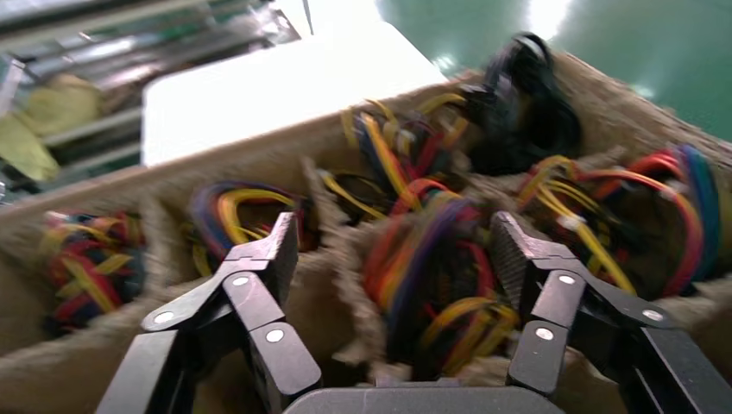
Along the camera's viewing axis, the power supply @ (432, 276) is 0.181 metres out.
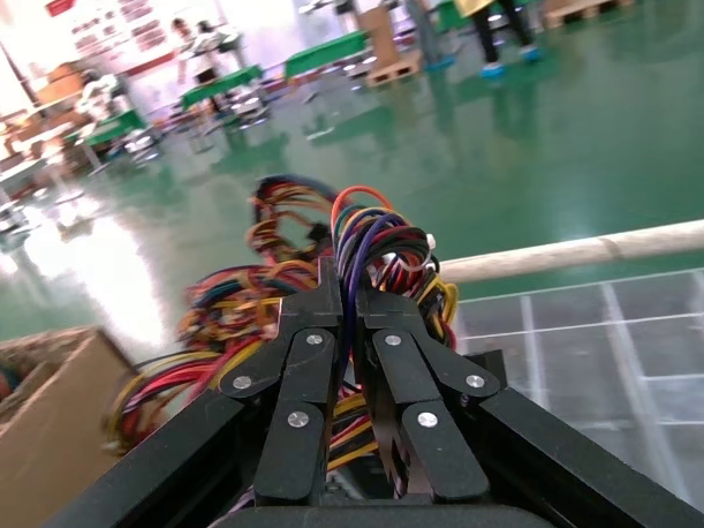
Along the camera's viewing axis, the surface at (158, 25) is 6.923 metres out.
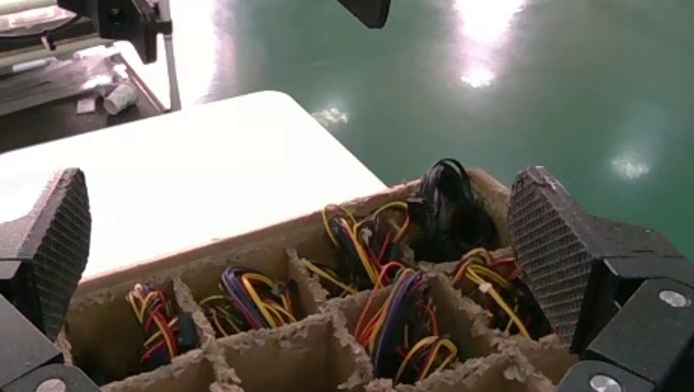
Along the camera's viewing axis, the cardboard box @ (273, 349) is 0.481 metres out.
